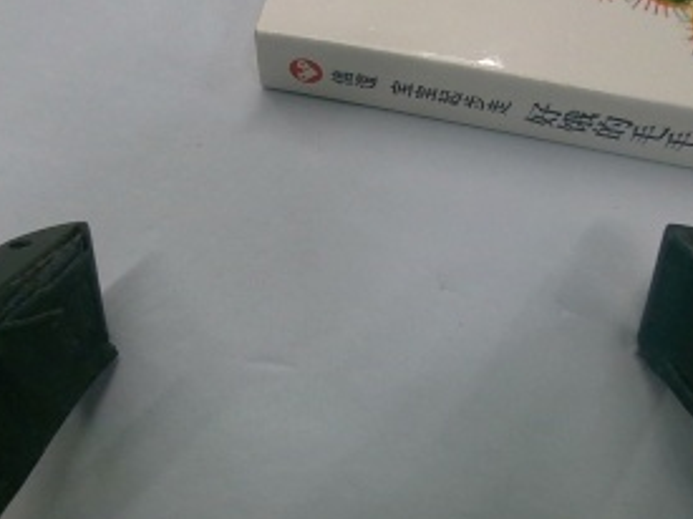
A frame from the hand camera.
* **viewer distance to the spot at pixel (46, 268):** 0.07m.
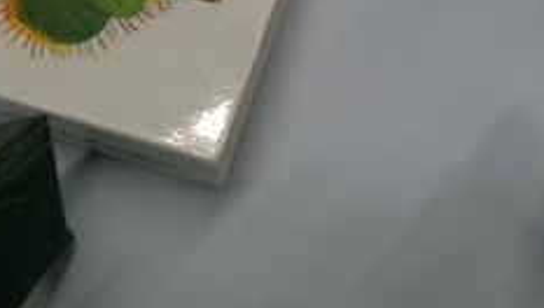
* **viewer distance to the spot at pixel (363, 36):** 0.11m.
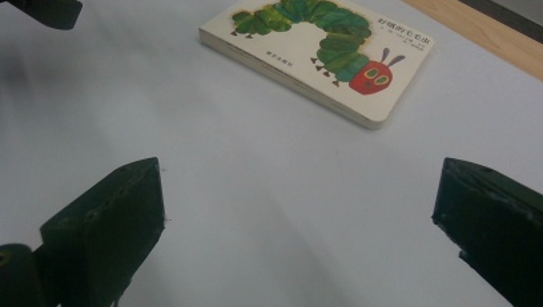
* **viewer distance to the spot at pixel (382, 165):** 0.20m.
